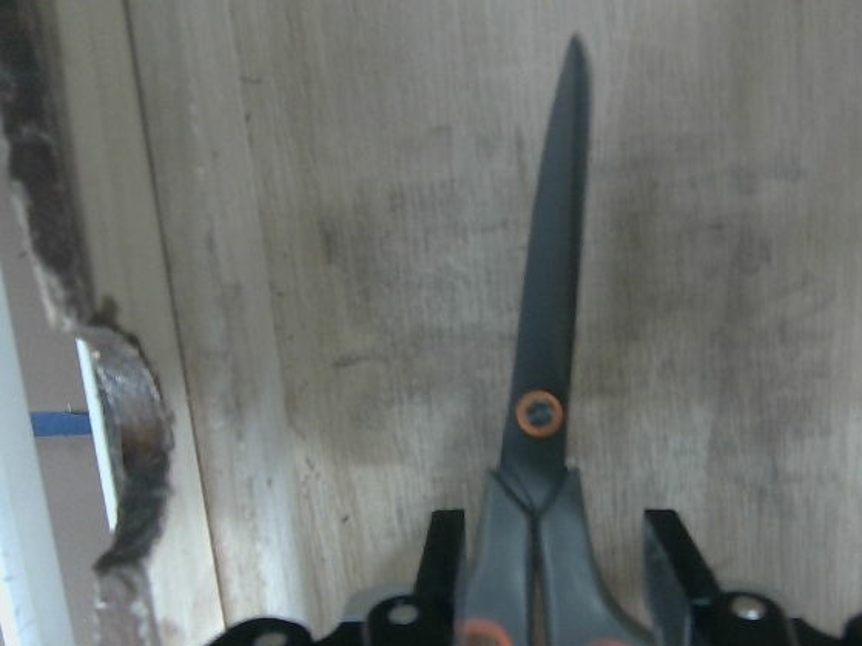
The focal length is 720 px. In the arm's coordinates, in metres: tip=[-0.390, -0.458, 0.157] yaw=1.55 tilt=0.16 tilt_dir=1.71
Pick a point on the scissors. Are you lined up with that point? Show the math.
Scissors: at (551, 338)
Spot straight below the gripper: (547, 522)
Gap right in the image: about 0.002 m
Gap up in the image: about 0.043 m
Image right, in the arm's axes = (cos(yaw), sin(yaw)) = (cos(1.55), sin(1.55)) = (0.021, 1.000)
Image up, in the arm's axes = (-sin(yaw), cos(yaw)) = (-1.000, 0.021)
Move = gap right * image right + gap up * image up = 0.002 * (0.021, 1.000) + 0.043 * (-1.000, 0.021) = (-0.043, 0.003) m
Goal = tip + move = (-0.390, -0.458) + (-0.043, 0.003) = (-0.433, -0.455) m
Distance to move = sqrt((-0.043)^2 + 0.003^2) = 0.043 m
Lined up (within 0.02 m)? 0.043 >= 0.02, so no
